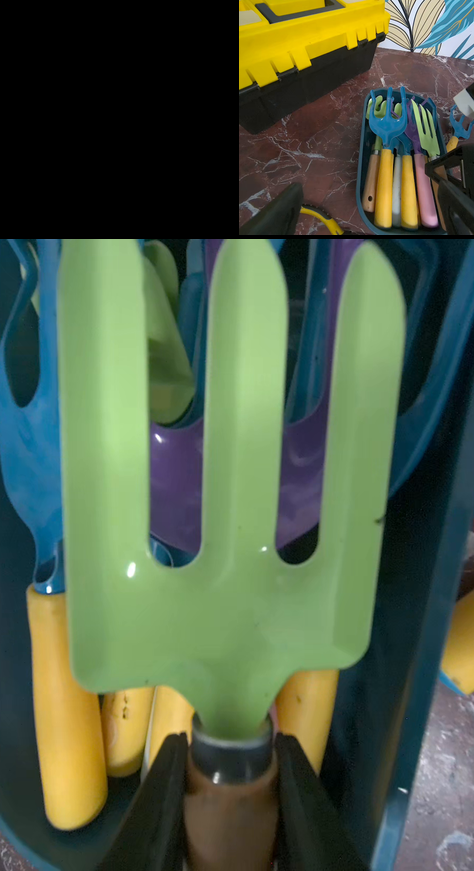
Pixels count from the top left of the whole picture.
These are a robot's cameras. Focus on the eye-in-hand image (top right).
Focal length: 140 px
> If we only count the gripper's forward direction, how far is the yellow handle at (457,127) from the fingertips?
9.8 inches
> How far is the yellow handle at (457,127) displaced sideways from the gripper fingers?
9.1 inches right
